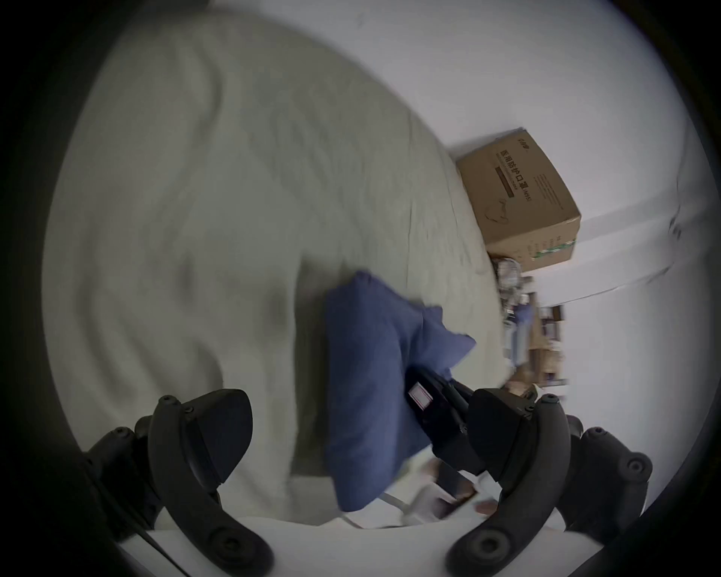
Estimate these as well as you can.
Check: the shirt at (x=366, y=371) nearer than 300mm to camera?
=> yes
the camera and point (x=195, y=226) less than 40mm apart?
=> no
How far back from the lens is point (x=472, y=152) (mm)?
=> approximately 949mm
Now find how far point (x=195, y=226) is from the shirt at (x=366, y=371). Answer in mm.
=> approximately 143mm
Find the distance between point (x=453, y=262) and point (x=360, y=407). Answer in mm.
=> approximately 362mm
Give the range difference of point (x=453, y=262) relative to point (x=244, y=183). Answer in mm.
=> approximately 279mm
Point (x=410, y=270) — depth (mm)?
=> approximately 264mm
